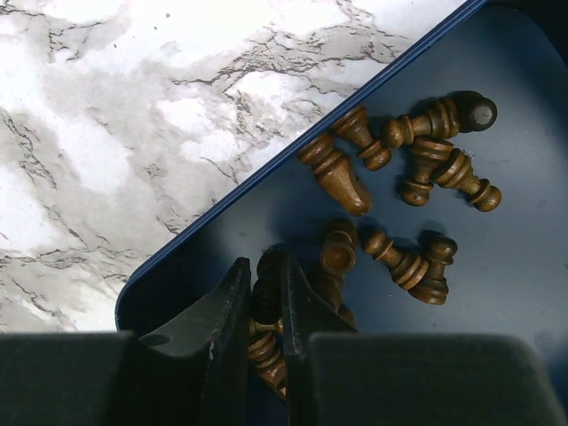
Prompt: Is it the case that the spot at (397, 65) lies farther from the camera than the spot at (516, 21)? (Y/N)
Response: N

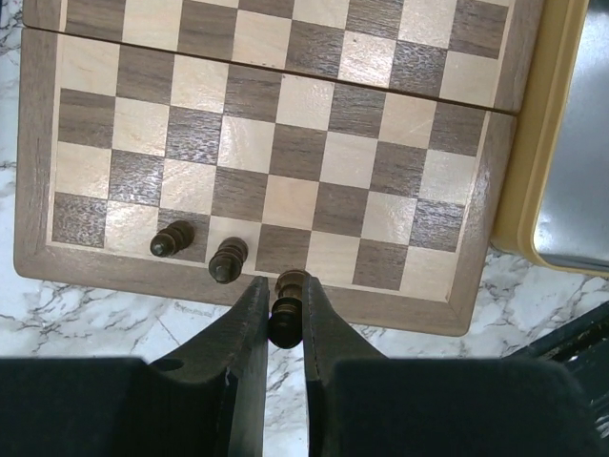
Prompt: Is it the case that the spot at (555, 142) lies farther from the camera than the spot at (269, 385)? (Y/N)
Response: N

